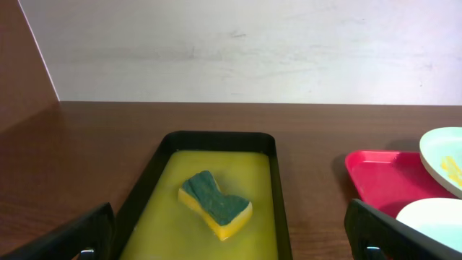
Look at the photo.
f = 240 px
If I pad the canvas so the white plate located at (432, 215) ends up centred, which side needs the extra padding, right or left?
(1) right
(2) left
1
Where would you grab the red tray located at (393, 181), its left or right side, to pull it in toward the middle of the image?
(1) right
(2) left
2
